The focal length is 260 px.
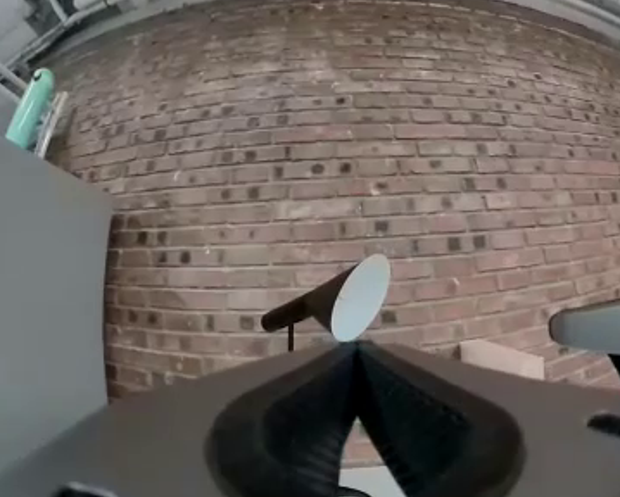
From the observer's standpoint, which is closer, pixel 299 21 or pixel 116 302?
pixel 116 302

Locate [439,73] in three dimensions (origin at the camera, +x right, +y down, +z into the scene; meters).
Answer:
(0.439, -0.614, 0.714)

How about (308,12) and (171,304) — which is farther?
(308,12)

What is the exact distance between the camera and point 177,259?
0.711 metres

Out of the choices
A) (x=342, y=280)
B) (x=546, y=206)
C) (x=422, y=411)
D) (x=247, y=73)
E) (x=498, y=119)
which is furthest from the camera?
(x=247, y=73)

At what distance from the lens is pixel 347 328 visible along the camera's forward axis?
16.52 inches

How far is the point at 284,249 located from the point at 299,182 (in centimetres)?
19.1

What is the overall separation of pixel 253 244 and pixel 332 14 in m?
0.954

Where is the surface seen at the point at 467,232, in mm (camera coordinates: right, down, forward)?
(429, -38, 632)

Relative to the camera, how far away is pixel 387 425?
3.37 inches

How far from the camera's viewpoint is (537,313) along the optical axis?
57.2 cm

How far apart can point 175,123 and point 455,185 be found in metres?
0.915

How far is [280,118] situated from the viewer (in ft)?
2.438

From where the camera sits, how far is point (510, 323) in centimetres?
58.1

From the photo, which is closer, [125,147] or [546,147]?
[546,147]

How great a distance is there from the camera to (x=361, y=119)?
0.715m

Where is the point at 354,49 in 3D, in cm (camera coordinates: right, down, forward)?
(14.0, -71.2, 76.2)

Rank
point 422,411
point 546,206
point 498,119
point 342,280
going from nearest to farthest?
point 422,411 → point 342,280 → point 546,206 → point 498,119

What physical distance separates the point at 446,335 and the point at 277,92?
0.883 meters

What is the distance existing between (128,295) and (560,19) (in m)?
2.391

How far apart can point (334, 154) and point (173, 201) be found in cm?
49.3

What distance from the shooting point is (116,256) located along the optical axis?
28.92 inches

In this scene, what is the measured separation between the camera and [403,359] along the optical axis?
8.9cm
